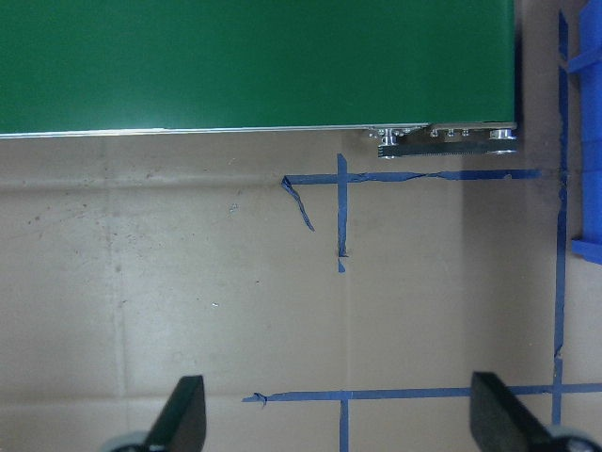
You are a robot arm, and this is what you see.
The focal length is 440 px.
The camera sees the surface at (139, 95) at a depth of 39.5 centimetres.
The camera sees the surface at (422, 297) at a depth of 47.9 centimetres.
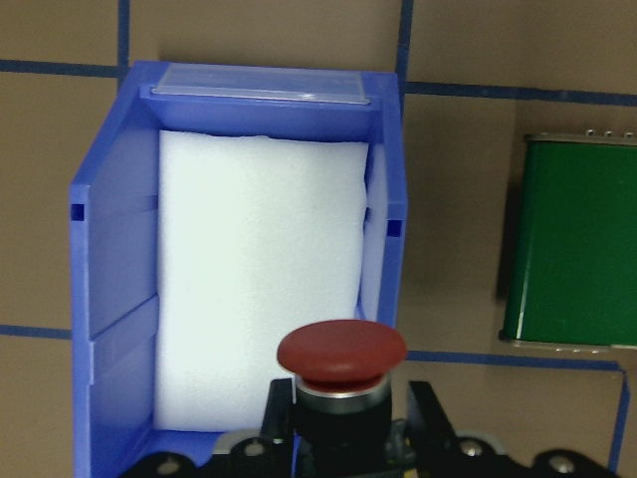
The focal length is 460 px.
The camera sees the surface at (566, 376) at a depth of 43.3 centimetres.
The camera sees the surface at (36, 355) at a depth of 43.3 centimetres.
